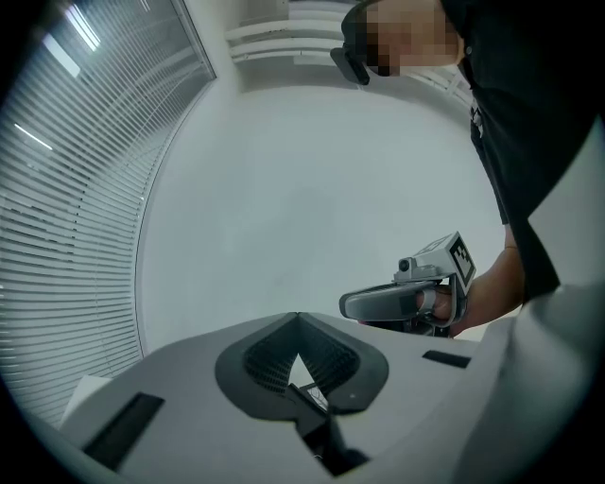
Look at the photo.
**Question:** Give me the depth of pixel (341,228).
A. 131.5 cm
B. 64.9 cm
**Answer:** B

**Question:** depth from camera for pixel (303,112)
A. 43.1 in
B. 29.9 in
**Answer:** B

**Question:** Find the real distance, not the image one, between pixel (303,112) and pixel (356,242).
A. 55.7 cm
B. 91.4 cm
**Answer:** B

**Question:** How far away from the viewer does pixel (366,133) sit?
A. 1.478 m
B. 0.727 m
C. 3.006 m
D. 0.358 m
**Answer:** B

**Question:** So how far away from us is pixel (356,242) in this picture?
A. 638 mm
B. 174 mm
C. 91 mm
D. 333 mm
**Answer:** A

